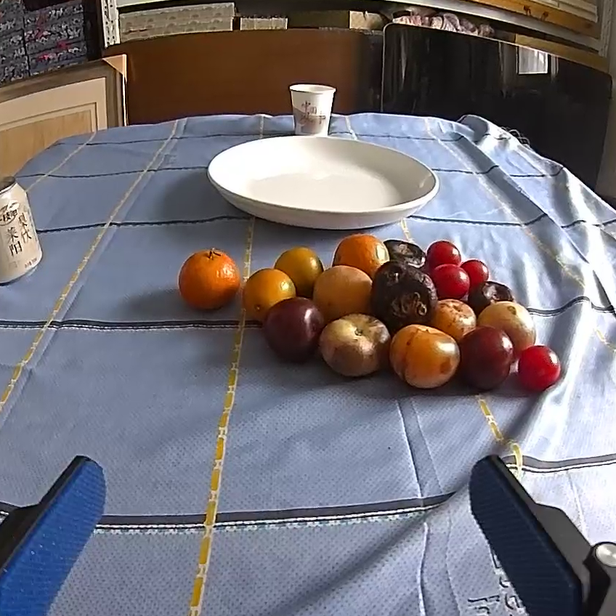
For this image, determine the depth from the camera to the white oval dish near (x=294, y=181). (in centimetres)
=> 52.1 cm
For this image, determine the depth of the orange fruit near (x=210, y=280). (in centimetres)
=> 31.9 cm
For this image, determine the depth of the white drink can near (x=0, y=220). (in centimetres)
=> 33.0 cm
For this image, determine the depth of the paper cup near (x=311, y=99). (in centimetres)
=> 62.9 cm
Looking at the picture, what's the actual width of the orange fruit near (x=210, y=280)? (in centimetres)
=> 4.6 cm
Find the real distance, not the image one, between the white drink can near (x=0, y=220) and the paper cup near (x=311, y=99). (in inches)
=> 19.6 in
